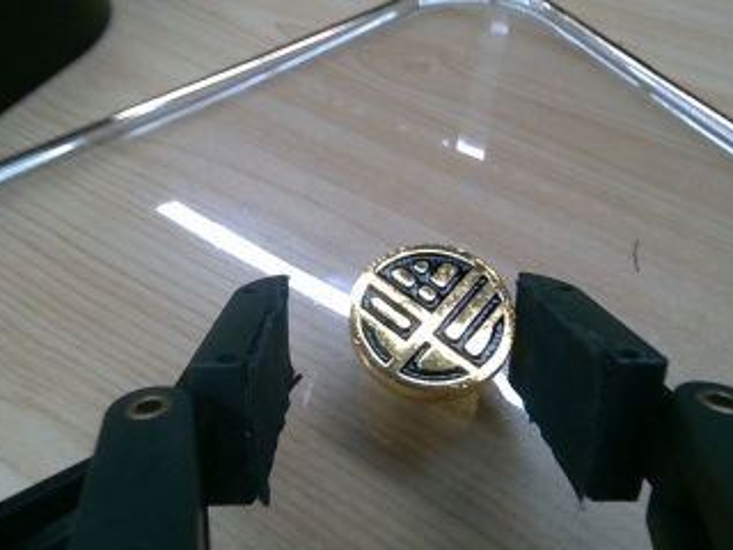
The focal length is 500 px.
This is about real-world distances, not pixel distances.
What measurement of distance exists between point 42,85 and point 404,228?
0.15m

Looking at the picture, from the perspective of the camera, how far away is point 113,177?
0.518ft

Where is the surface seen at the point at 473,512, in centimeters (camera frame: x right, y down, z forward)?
(2.3, 5.1, 10.6)

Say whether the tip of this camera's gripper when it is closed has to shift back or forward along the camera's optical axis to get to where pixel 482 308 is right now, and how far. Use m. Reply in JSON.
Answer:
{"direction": "back", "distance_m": 0.028}

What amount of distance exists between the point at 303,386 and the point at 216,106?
108 millimetres

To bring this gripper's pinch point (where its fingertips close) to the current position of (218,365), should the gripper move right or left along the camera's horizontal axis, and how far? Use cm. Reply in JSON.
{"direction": "left", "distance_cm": 2.7}

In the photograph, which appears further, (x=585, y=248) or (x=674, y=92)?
(x=674, y=92)

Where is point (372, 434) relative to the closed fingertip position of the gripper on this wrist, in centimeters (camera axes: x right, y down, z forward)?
(-0.6, 3.0, 0.3)

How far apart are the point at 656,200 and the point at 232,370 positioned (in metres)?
0.14

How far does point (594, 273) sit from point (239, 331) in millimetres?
101

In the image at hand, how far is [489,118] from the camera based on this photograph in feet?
0.55

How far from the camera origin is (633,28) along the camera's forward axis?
191 mm

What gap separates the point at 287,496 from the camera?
0.356ft

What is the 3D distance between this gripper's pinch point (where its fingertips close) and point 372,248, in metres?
0.03

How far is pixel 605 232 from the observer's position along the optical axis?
0.467 feet

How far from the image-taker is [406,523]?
10.5cm

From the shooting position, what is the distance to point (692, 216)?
0.14 m

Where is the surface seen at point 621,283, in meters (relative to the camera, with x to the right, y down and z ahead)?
(0.068, 0.002, 0.134)

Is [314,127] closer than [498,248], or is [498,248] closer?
[498,248]

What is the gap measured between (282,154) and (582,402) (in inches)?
4.79

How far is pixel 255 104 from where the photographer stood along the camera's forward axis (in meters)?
0.17

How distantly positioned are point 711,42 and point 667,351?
0.13m

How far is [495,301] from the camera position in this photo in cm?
8.5

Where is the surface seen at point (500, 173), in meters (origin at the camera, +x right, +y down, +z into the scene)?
(0.041, -0.032, 0.155)

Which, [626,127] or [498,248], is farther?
[626,127]
